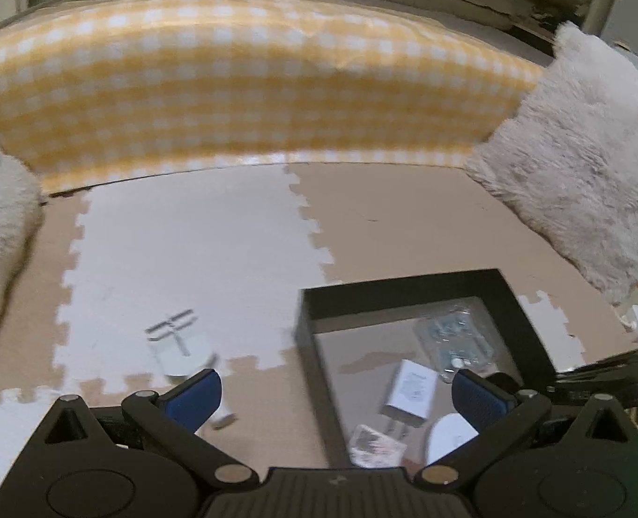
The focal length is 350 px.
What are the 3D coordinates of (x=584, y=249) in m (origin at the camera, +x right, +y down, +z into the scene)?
(0.405, -0.025, 0.425)

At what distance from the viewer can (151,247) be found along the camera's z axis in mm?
353

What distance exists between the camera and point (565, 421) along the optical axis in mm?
70

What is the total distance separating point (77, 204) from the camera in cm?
38.2

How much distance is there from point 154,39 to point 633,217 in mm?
656

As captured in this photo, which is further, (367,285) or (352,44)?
(352,44)

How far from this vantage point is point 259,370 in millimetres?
281

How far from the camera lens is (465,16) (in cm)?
131.5

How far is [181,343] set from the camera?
268 millimetres

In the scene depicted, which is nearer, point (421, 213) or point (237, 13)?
point (237, 13)

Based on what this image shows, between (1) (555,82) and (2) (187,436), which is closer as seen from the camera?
(2) (187,436)

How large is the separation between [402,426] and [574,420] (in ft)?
0.698

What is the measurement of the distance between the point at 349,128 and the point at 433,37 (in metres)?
0.184

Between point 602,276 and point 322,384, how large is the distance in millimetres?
487

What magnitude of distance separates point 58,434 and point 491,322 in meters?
0.353

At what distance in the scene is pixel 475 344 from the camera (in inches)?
12.71

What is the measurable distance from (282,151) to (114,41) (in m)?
0.283

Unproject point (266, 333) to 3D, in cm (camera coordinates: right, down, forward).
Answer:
(-4.7, 6.6, 30.6)

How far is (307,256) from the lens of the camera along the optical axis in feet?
1.238

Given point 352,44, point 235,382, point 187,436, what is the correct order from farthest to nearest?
point 352,44 > point 235,382 > point 187,436

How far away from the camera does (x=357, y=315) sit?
0.305m

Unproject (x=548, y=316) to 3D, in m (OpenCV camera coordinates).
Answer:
(0.294, 0.068, 0.374)

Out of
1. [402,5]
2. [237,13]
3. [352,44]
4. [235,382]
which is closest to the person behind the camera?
[235,382]
